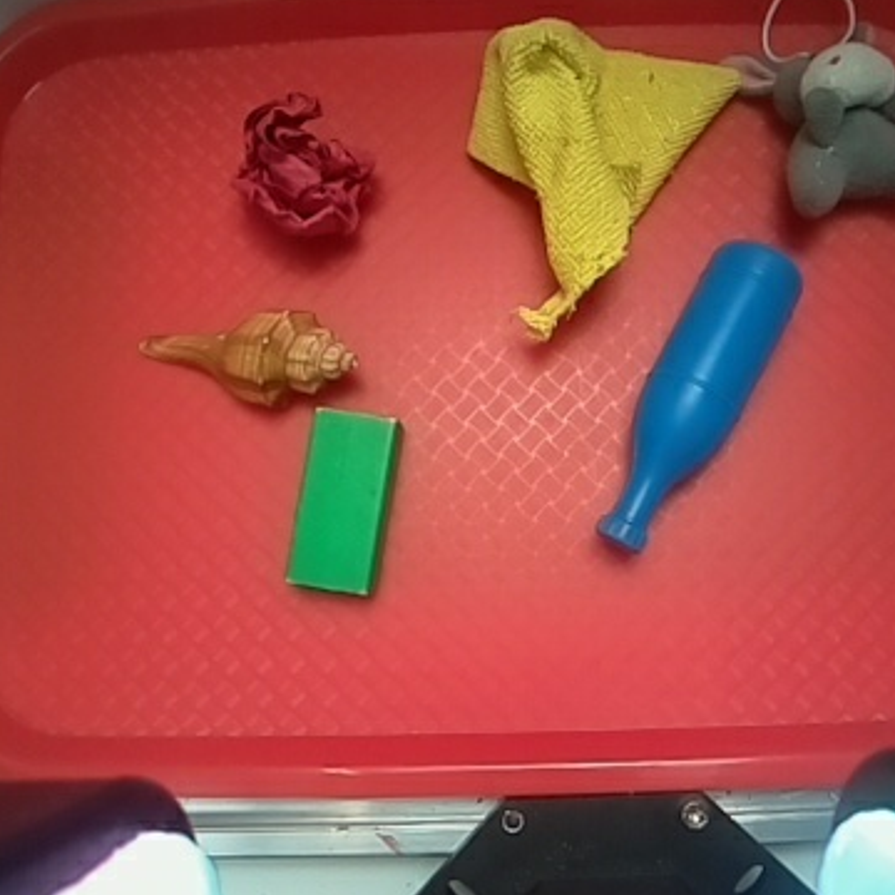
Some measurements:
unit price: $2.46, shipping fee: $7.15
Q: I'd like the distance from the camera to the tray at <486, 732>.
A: Approximately 0.285 m.
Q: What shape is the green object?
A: A rectangular block
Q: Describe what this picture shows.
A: A red tray holds a crumpled dark red item, a yellow cloth, a grey stuffed toy, a spiral seashell, a green block and a blue bottle-shaped object, with parts of a gripper along the bottom edge.
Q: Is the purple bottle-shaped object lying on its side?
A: The bottle-shaped object is lying on its side, but it is blue, not purple.
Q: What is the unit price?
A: The unit price is $2.46.
